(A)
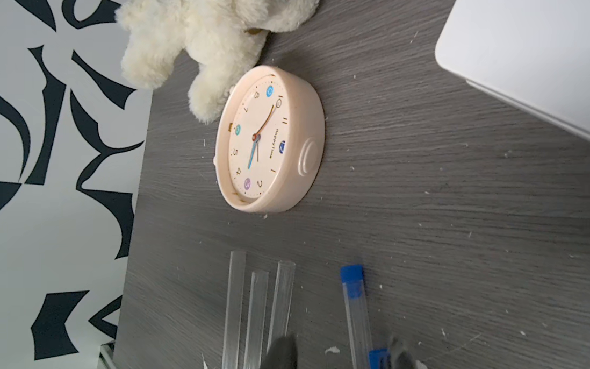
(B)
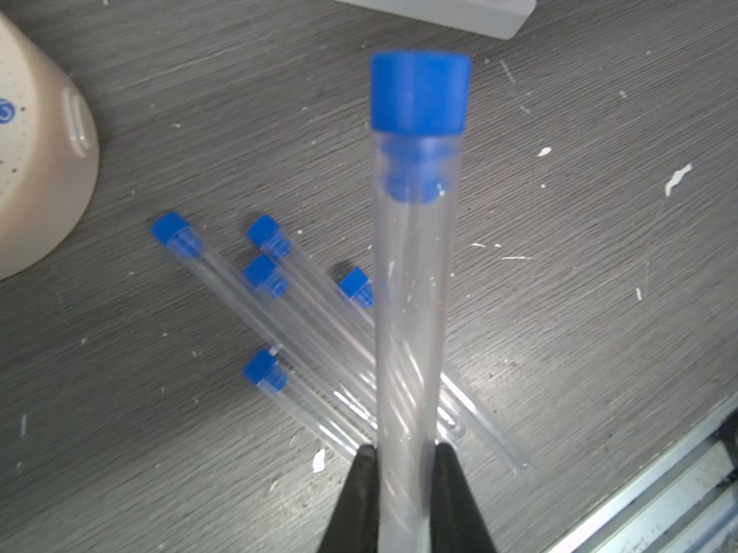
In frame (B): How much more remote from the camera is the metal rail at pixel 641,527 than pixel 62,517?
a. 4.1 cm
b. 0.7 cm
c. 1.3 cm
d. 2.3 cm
a
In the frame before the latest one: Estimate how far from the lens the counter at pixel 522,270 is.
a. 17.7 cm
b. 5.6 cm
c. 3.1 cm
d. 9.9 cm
a
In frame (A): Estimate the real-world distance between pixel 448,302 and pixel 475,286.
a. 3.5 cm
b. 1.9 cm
b
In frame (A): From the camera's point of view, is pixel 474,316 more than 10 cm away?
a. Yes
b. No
a
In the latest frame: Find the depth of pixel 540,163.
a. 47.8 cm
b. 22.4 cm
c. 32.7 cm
b
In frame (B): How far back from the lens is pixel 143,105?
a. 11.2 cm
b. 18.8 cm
b
